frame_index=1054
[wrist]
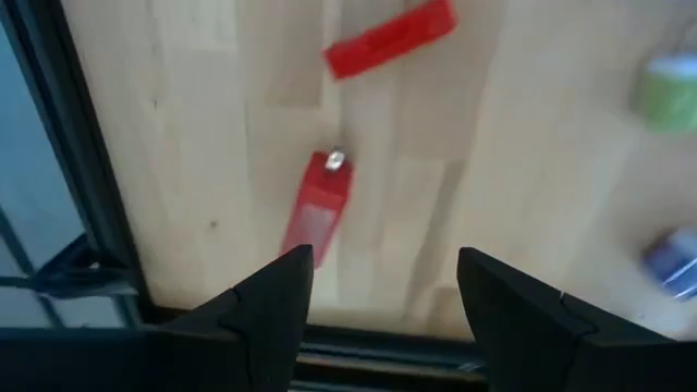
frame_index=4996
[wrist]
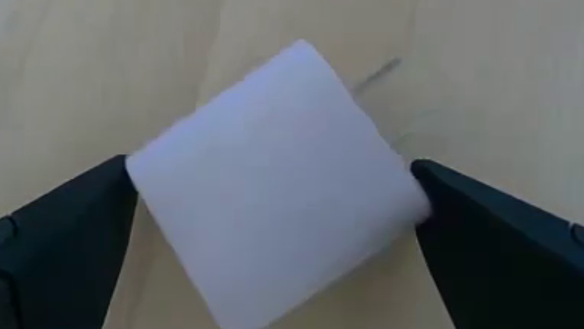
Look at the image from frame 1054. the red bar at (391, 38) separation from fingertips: 105 mm
